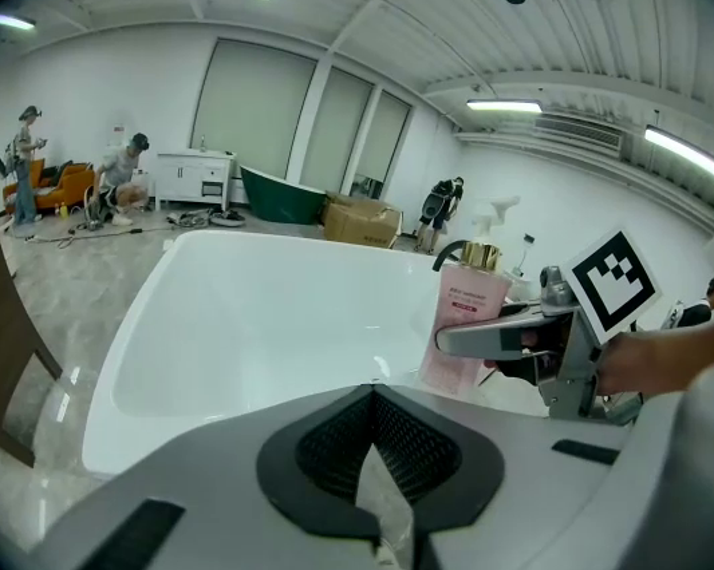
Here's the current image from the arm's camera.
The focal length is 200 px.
[INFO] nearer the camera, the tub seen at (x=264, y=329) or the bottle seen at (x=470, y=315): bottle
[INFO] nearer the camera, pixel (x=217, y=296) or pixel (x=280, y=146): pixel (x=217, y=296)
[INFO] nearer the camera, pixel (x=320, y=307) or pixel (x=531, y=240): pixel (x=320, y=307)
